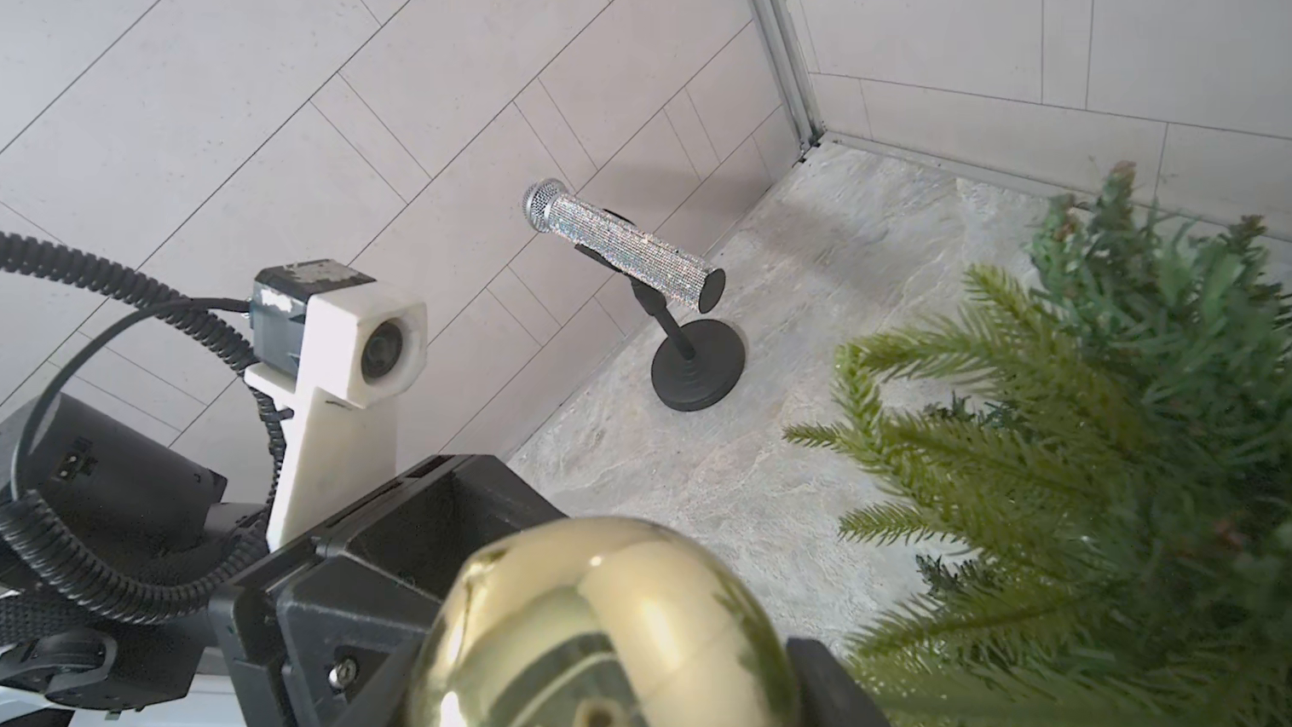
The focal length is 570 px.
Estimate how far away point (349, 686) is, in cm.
16.6
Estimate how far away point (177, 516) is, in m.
0.228
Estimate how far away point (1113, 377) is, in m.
0.149
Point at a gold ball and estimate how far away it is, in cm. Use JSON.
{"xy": [604, 695], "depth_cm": 7.0}
